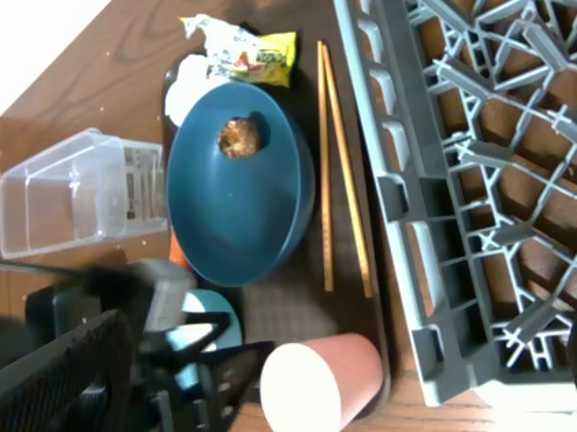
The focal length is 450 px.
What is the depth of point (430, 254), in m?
0.285
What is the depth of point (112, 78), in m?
0.676
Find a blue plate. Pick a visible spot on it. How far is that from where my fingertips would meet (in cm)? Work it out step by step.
Where the fingertips would meet: pixel (352, 346), depth ≈ 9.5 cm
Blue plate: pixel (241, 200), depth ≈ 49.0 cm
Ahead = object depth - fingertip depth = 49.0 - 9.5 = 39.5 cm
Right of the fingertips ≈ -12.4 cm
Down from the fingertips ≈ -1.6 cm
Distance = √(ahead² + right² + down²) = √(39.5² + (-12.4)² + (-1.6)²) = 41.4 cm
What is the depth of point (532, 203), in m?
0.314
